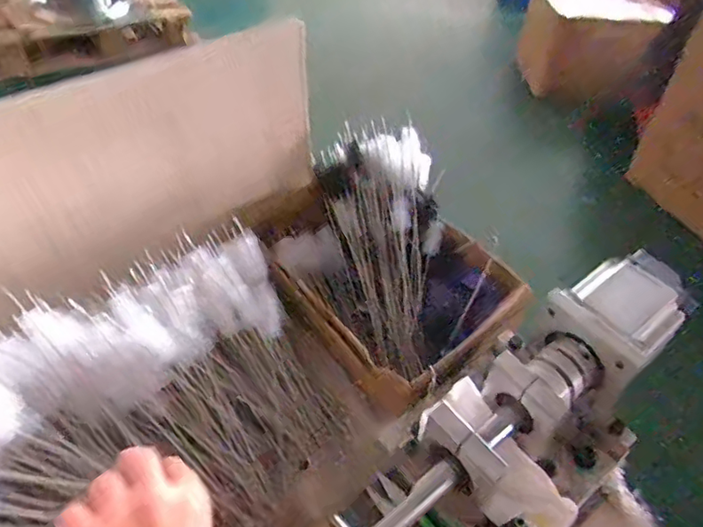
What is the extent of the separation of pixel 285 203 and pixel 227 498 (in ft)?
1.038

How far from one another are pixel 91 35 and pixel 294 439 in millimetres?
2529

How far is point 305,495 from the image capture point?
0.503 meters

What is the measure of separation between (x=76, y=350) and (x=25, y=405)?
52 mm

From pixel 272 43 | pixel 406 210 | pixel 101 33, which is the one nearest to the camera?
pixel 272 43

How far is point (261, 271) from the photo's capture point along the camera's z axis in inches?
22.03

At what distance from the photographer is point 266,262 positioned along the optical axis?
570mm

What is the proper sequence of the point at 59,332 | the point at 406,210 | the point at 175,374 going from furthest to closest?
the point at 406,210, the point at 175,374, the point at 59,332

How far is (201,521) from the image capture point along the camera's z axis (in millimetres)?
342

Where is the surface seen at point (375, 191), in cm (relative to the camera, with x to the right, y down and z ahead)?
(2.8, -8.2, 62.8)

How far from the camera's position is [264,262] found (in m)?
0.566

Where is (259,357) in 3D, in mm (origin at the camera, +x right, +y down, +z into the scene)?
(-84, 86, 519)

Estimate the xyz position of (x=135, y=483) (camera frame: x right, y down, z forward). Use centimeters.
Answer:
(-13.2, 13.5, 35.1)

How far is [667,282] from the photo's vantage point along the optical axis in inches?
18.12

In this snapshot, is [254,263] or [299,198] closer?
[254,263]

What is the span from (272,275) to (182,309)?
10.9 centimetres

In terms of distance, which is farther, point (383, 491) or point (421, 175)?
point (421, 175)

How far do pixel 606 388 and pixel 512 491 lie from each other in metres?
0.111

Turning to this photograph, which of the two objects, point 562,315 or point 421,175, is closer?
point 562,315

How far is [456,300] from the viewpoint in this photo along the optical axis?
1.921 ft

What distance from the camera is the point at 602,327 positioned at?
0.425 metres

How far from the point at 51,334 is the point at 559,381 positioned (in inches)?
15.01

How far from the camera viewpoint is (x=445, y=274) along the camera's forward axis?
599 millimetres
